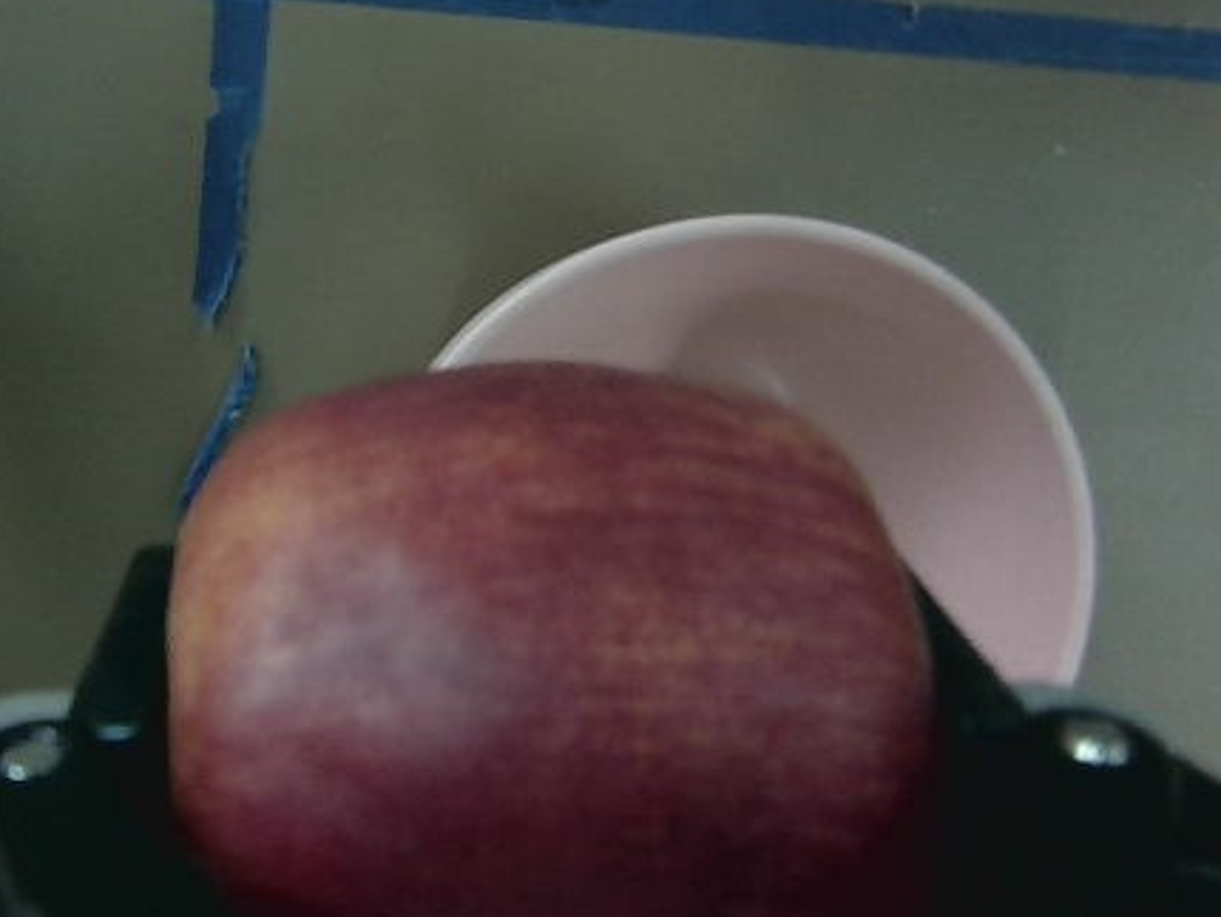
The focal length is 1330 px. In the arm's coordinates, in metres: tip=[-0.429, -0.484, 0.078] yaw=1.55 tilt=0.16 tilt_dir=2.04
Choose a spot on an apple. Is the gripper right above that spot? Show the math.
Apple: pixel (552, 685)
Going straight down, the gripper lands at: (510, 612)
Error right in the image ≈ -0.004 m
Error up in the image ≈ 0.011 m (measured in the arm's xy plane; from this camera angle, the point appears below the landing spot)
Image right, in the arm's axes = (cos(yaw), sin(yaw)) = (cos(1.55), sin(1.55)) = (0.021, 1.000)
Image up, in the arm's axes = (-sin(yaw), cos(yaw)) = (-1.000, 0.021)
Move = error right × image right + error up × image up = -0.004 × (0.021, 1.000) + 0.011 × (-1.000, 0.021) = (-0.011, -0.004) m
New position = tip + move = (-0.429, -0.484) + (-0.011, -0.004) = (-0.440, -0.488) m
Distance to move = √((-0.011)² + (-0.004)²) = 0.012 m
Lined up (within 0.02 m)? 0.012 < 0.02, so yes
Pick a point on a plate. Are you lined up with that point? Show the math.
Plate: pixel (819, 316)
Going straight down, the gripper lands at: (510, 612)
Error right in the image ≈ 0.068 m
Error up in the image ≈ 0.024 m
Image right, in the arm's axes = (cos(yaw), sin(yaw)) = (cos(1.55), sin(1.55)) = (0.021, 1.000)
Image up, in the arm's axes = (-sin(yaw), cos(yaw)) = (-1.000, 0.021)
Move = error right × image right + error up × image up = 0.068 × (0.021, 1.000) + 0.024 × (-1.000, 0.021) = (-0.023, 0.069) m
New position = tip + move = (-0.429, -0.484) + (-0.023, 0.069) = (-0.452, -0.415) m
Distance to move = √((-0.023)² + 0.069²) = 0.073 m
Lined up (within 0.02 m)? 0.073 ≥ 0.02, so no
